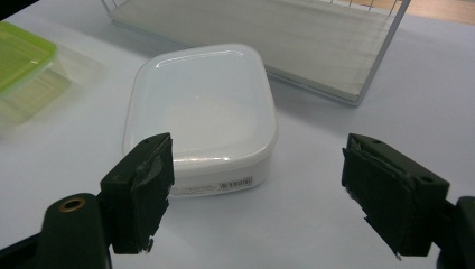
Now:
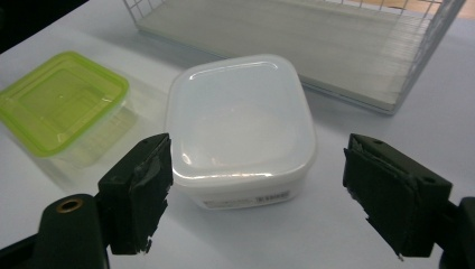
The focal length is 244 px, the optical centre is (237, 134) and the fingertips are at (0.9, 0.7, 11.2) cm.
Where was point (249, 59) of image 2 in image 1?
[216, 48]
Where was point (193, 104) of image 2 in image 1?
[158, 91]
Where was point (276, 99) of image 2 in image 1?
[240, 86]
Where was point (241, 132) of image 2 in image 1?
[204, 118]
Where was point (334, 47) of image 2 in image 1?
[304, 40]
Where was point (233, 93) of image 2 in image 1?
[198, 81]
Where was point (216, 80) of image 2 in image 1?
[183, 67]
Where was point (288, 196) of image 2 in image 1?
[252, 183]
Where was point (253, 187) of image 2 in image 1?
[215, 171]
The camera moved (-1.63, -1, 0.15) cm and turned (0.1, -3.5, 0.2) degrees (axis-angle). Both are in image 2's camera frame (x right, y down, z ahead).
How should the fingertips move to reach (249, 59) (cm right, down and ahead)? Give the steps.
Match in image 1: (216, 48)
Lens distortion: small
Without the rotation = (216, 48) rotated by (-0.1, 3.5, -0.2) degrees = (231, 49)
Parallax in x = 231 - 249 = -18 px
Pixels from centre = 231 - 237 = -6 px
Depth = (focal length · move right - pixels from centre · move ahead) / parallax = (244 · (-1.63) - (-6) · 0.15) / (-18) = (-397.72 - (-0.9)) / (-18) = -396.82 / (-18) = 22.0 cm
Right of the camera = (x - centre x) · depth / focal length = (249 - 237) · 22.0 / 244 = 1.1 cm
Down from the camera = (y - centre y) · depth / focal length = (59 - 134) · 22.0 / 244 = -6.8 cm
Offset = (right, down, depth) - fingertips = (1.1, -6.8, 22.0) - (0.9, 0.7, 11.2) = (0.2, -7.5, 10.8) cm
Would closing now pinch that exact spot? no
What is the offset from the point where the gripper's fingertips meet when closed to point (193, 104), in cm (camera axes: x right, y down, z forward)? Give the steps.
Match in image 1: (158, 91)
Lens distortion: small
Without the rotation = (158, 91) rotated by (-0.1, 3.5, -0.2) degrees = (174, 92)
Parallax in x = 174 - 193 = -19 px
Pixels from centre = 174 - 237 = -63 px
Depth = (focal length · move right - pixels from centre · move ahead) / parallax = (244 · (-1.63) - (-63) · 0.15) / (-19) = (-397.72 - (-9.45)) / (-19) = -388.27 / (-19) = 20.4 cm
Right of the camera = (x - centre x) · depth / focal length = (193 - 237) · 20.4 / 244 = -3.7 cm
Down from the camera = (y - centre y) · depth / focal length = (104 - 134) · 20.4 / 244 = -2.5 cm
Offset = (right, down, depth) - fingertips = (-3.7, -2.5, 20.4) - (0.9, 0.7, 11.2) = (-4.6, -3.2, 9.2) cm
Would closing now pinch that exact spot? no
